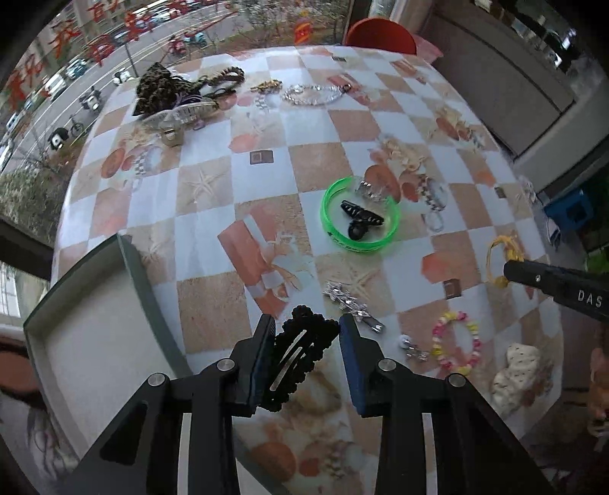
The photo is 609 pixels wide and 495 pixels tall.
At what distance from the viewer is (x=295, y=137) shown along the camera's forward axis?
0.805 feet

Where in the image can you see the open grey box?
(95, 335)

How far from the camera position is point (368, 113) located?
273 mm

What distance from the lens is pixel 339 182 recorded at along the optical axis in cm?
21.7

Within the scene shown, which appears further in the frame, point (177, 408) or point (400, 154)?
point (400, 154)

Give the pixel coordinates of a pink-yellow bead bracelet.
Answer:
(455, 343)

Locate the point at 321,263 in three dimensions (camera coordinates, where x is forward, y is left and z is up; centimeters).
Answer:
(20.6, -1.2, -0.3)

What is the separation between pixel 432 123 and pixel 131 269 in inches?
16.88

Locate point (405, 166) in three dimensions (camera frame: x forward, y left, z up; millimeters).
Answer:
(250, -119, 113)

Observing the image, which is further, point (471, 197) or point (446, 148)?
point (446, 148)

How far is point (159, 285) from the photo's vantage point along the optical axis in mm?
185

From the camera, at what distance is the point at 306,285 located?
19.9 centimetres

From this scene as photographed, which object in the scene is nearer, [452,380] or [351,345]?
[452,380]

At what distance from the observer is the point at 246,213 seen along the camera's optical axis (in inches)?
8.37

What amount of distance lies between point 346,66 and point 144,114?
0.35 metres

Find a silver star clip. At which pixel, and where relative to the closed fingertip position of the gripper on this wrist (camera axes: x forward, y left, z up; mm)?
[352, 305], offset (67, -40, -4)

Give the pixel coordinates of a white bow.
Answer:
(514,369)

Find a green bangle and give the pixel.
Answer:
(327, 216)

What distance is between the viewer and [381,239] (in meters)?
0.22

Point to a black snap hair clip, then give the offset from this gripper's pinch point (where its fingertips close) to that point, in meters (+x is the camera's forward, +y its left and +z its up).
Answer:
(301,352), offset (-0.016, 0.003, -0.013)

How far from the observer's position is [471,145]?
11.16 inches

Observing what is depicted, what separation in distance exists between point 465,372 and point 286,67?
0.50m

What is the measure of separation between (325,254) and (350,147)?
0.14 meters
